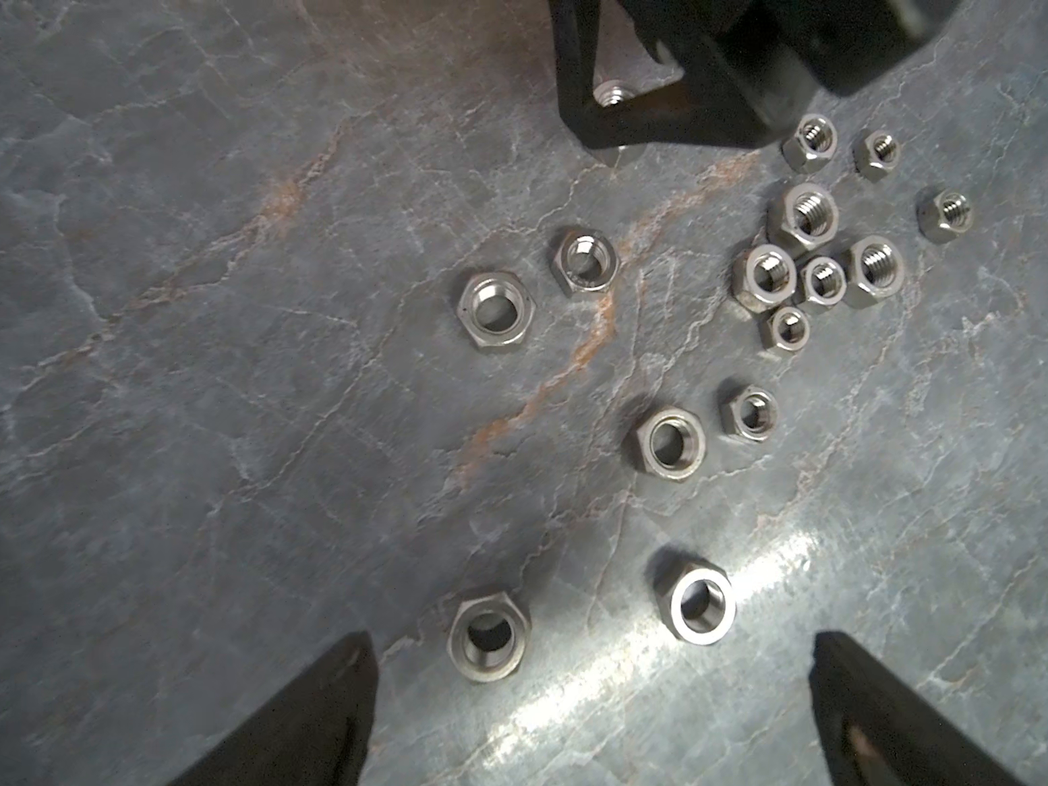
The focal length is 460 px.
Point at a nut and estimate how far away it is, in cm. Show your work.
Pixel: (494, 310)
Endpoints: (496, 271), (496, 349)
Size in the image = 349 - 271 = 78 px
Physical size ~ 2.5 cm
Distance from the camera = focal length * physical size / size in the image = 460 * 2.5 / 78 = 14.7 cm
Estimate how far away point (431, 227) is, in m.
0.16
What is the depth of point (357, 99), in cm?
16.0
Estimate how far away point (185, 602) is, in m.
0.14
